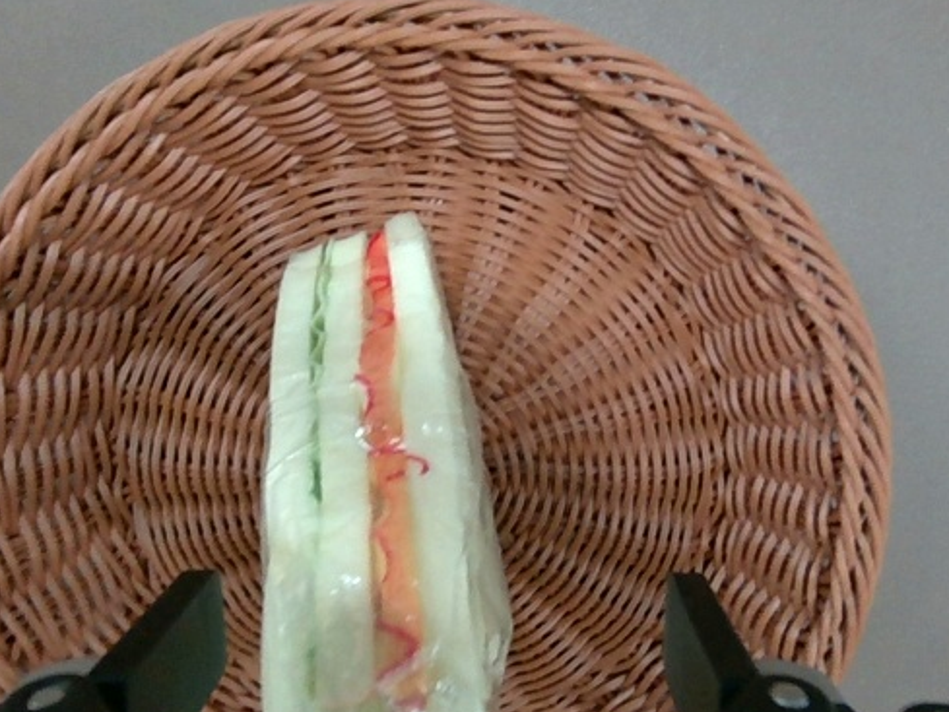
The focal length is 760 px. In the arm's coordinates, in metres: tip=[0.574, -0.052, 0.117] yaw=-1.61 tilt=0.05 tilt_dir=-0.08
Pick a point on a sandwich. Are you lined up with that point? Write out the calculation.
Sandwich: pixel (381, 509)
Spot straight below the gripper: (452, 567)
Error right in the image ≈ -0.016 m
Error up in the image ≈ 0.011 m
Image right, in the arm's axes = (cos(yaw), sin(yaw)) = (cos(-1.61), sin(-1.61)) = (-0.039, -0.999)
Image up, in the arm's axes = (-sin(yaw), cos(yaw)) = (0.999, -0.039)
Move = error right × image right + error up × image up = -0.016 × (-0.039, -0.999) + 0.011 × (0.999, -0.039) = (0.012, 0.016) m
Goal = tip + move = (0.574, -0.052) + (0.012, 0.016) = (0.586, -0.036) m
Length of the move = √(0.012² + 0.016²) = 0.02000 m
Lined up (within 0.02 m)? 0.02000 ≥ 0.02, so no
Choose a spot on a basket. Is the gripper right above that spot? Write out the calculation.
Basket: pixel (656, 257)
Spot straight below the gripper: (452, 567)
Error right in the image ≈ 0.066 m
Error up in the image ≈ 0.070 m
Image right, in the arm's axes = (cos(yaw), sin(yaw)) = (cos(-1.61), sin(-1.61)) = (-0.039, -0.999)
Image up, in the arm's axes = (-sin(yaw), cos(yaw)) = (0.999, -0.039)
Move = error right × image right + error up × image up = 0.066 × (-0.039, -0.999) + 0.070 × (0.999, -0.039) = (0.067, -0.069) m
Goal = tip + move = (0.574, -0.052) + (0.067, -0.069) = (0.641, -0.121) m
Length of the move = √(0.067² + (-0.069)²) = 0.096 m
Lined up (within 0.02 m)? 0.096 ≥ 0.02, so no
